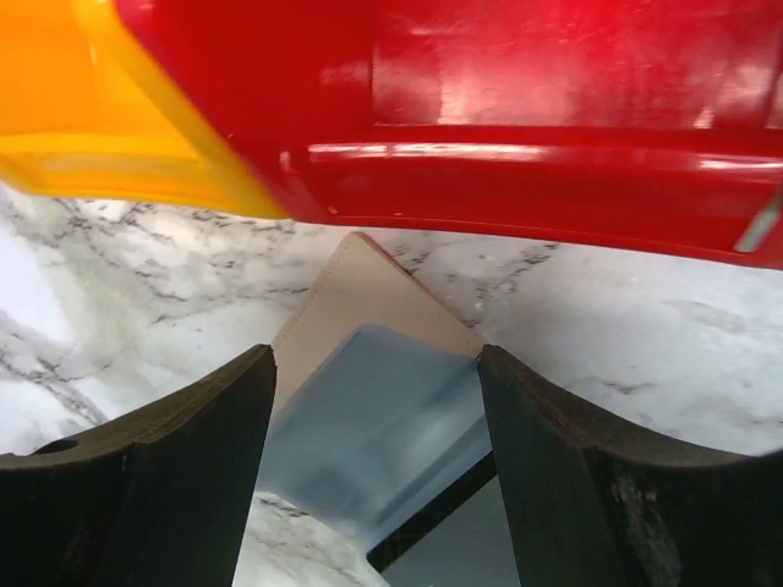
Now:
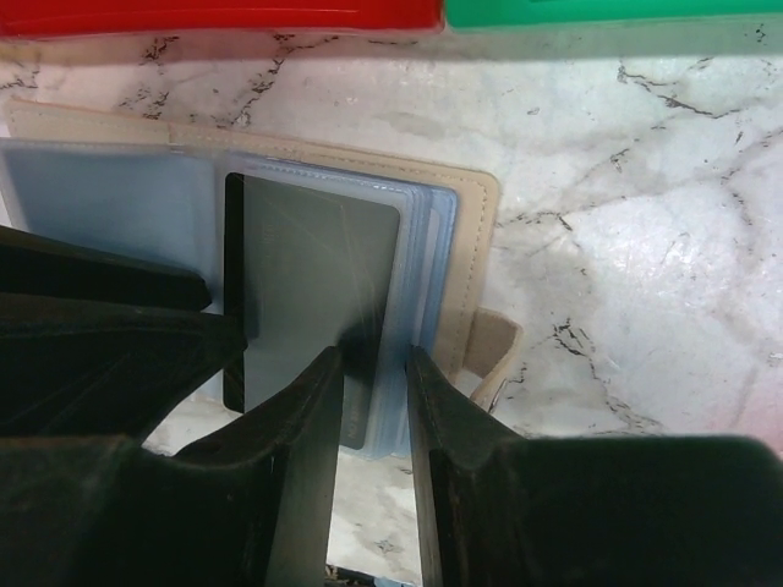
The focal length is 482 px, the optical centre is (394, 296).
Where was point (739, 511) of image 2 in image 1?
on the gripper
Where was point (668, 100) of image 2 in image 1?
out of view
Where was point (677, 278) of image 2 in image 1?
out of view
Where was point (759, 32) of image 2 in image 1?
out of view
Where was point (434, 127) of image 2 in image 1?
[734, 320]
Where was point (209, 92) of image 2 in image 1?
[475, 256]
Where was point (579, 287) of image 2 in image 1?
out of view
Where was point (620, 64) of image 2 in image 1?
out of view
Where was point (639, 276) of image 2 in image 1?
out of view
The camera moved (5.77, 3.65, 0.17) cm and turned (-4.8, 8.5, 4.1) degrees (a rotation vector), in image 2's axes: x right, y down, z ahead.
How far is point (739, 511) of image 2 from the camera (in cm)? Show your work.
Same point in image 1: it moves with the camera, so can't triangulate
Depth by eye ≈ 3.0 cm
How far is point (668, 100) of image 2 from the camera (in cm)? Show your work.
Same point in image 1: out of view, so can't triangulate
Depth by eye ≈ 11.7 cm
